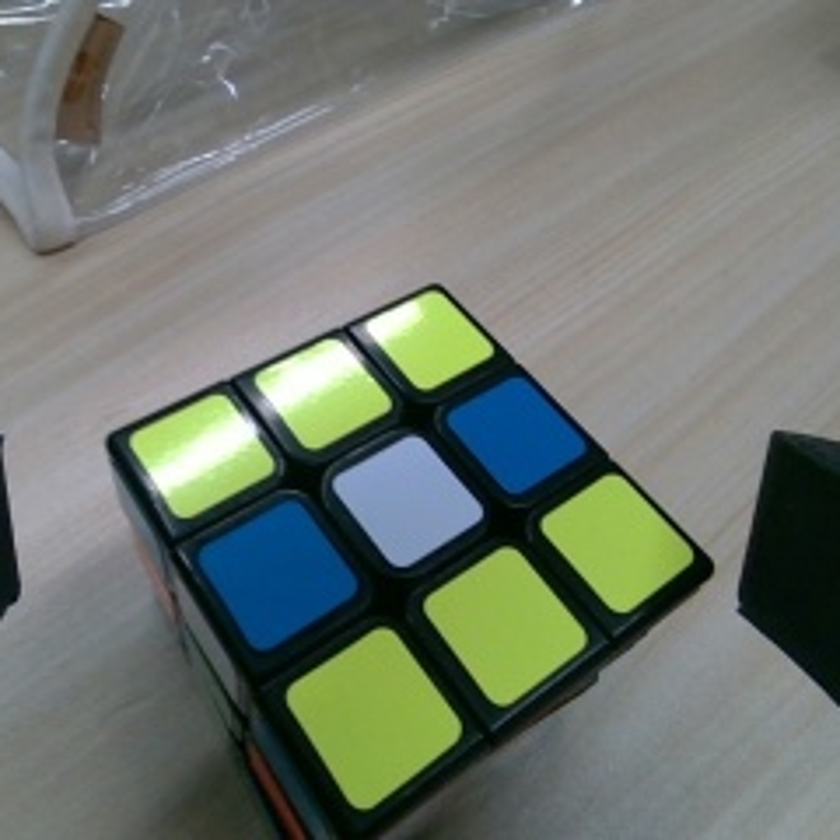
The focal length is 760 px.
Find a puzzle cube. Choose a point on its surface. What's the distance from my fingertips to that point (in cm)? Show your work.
Where the fingertips would meet: at (373, 470), depth ≈ 11.4 cm
Puzzle cube: at (407, 540), depth ≈ 9.5 cm
Forward = object depth − fingertip depth = 9.5 − 11.4 = -1.9 cm
Right of the fingertips ≈ 0.3 cm
Down from the fingertips ≈ 0.8 cm
Total distance = √(forward² + right² + down²) = √((-1.9)² + 0.3² + 0.8²) = 2.1 cm
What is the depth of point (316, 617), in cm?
8.9
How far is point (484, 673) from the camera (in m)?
0.09
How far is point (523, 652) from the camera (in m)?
0.09
